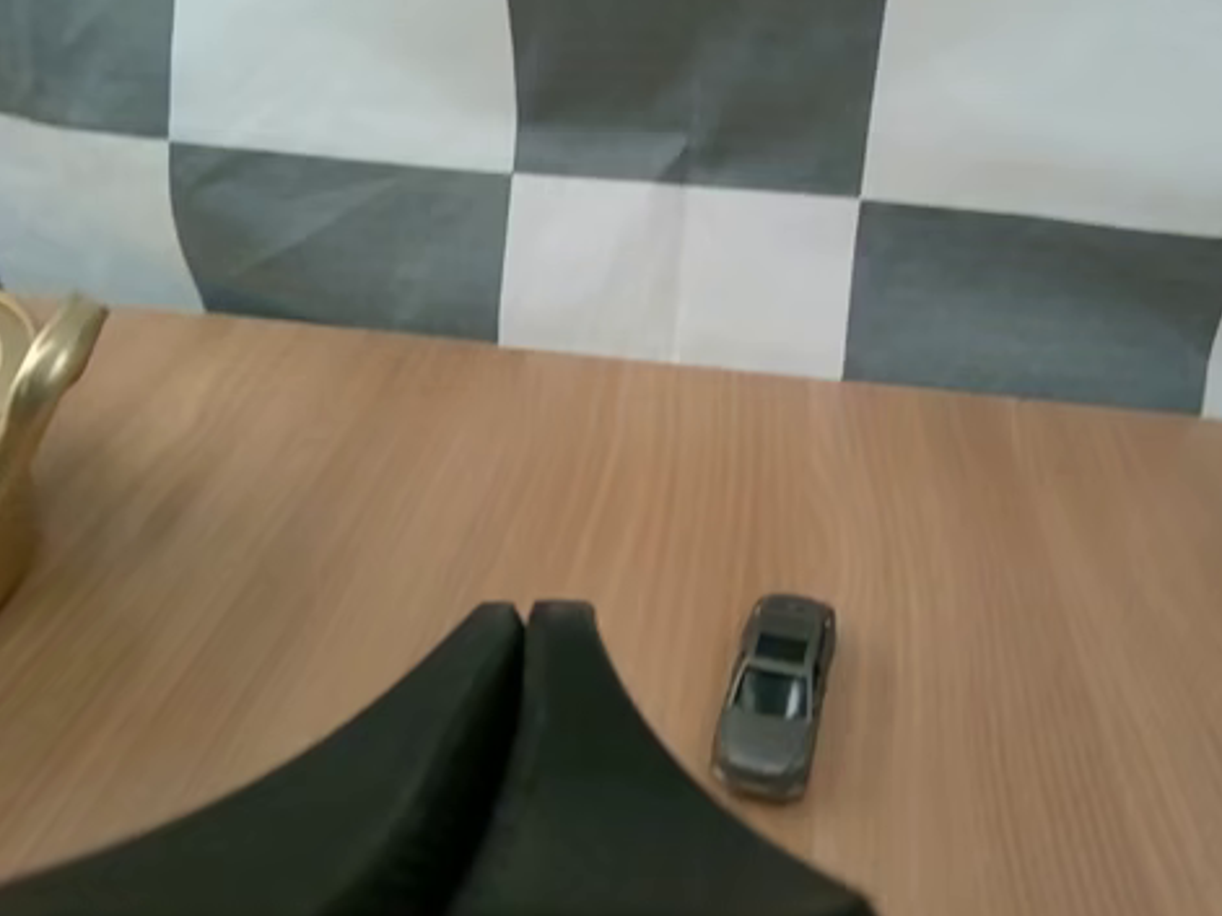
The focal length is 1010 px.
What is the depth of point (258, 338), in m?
0.46
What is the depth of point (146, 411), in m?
0.40
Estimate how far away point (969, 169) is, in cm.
42.1
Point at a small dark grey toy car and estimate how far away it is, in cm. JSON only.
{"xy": [779, 678], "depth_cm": 27.2}
